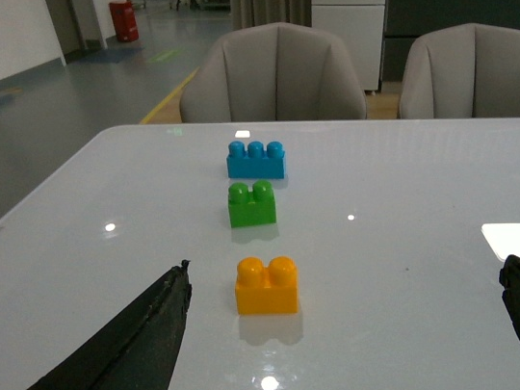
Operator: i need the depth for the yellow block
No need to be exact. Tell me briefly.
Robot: Roughly 38 cm from the viewpoint.
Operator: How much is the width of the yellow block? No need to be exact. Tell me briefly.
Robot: The yellow block: about 6 cm.
